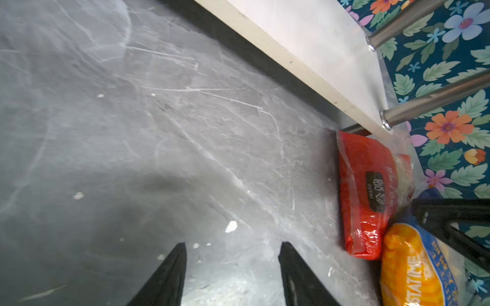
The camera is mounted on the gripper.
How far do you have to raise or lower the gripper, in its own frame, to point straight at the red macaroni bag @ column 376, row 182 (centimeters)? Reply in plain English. The up/down offset of the red macaroni bag @ column 376, row 182 from the tool axis, in the gripper frame, is 5 cm down.
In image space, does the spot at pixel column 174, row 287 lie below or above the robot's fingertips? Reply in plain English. In the image, the spot at pixel column 174, row 287 is below the robot's fingertips.
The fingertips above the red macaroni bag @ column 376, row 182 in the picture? No.
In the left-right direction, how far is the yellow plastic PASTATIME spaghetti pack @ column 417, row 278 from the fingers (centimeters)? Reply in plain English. Lining my fingers up with the yellow plastic PASTATIME spaghetti pack @ column 417, row 278 takes a sideways move of 21 cm to the right.
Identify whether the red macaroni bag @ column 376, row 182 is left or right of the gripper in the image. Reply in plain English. To grasp the red macaroni bag @ column 376, row 182, the jaws have to slide right.
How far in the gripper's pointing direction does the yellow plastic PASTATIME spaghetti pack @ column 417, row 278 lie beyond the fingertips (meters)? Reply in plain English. The remaining forward travel before the fingers are even with the yellow plastic PASTATIME spaghetti pack @ column 417, row 278 is 0.05 m.
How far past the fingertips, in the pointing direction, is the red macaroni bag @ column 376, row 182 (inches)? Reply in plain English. The axial distance from the jaws to the red macaroni bag @ column 376, row 182 is 5 in.
